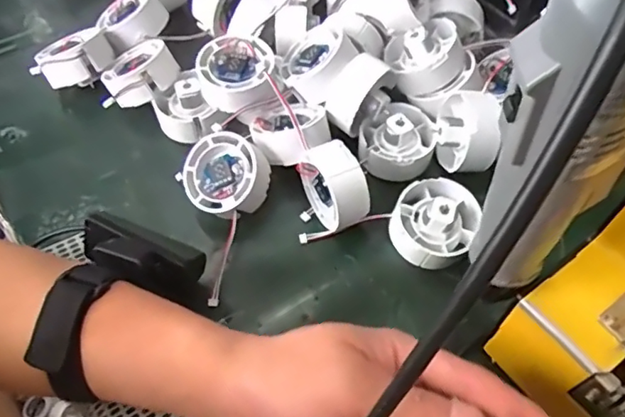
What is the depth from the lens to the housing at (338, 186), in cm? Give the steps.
Edge pixels: (318, 145), (352, 226)
Real size across the view: about 5.8 cm
Size in the image = sqrt((352 - 318)^2 + (226 - 145)^2) = 88 px
Focal length: about 550 px
Depth = focal length * real size / size in the image = 550 * 5.8 / 88 = 36.2 cm
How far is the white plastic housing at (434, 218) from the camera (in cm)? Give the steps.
Edge pixels: (388, 224), (479, 223)
Real size across the view: about 5.8 cm
Size in the image = sqrt((479 - 388)^2 + (224 - 223)^2) = 91 px
Depth = focal length * real size / size in the image = 550 * 5.8 / 91 = 35.1 cm
